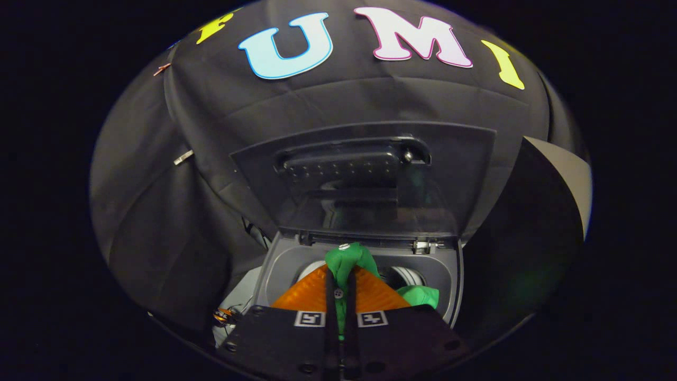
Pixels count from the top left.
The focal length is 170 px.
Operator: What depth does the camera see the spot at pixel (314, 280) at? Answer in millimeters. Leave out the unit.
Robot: 113
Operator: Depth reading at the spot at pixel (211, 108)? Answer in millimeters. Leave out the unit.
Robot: 440
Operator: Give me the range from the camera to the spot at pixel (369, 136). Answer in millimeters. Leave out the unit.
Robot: 163
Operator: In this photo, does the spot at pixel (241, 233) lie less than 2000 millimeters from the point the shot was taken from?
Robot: yep
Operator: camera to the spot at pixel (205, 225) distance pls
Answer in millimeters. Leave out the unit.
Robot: 695
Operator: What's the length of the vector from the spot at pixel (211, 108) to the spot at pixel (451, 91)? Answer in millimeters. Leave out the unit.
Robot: 865
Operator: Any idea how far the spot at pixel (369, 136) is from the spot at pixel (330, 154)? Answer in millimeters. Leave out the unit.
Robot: 49
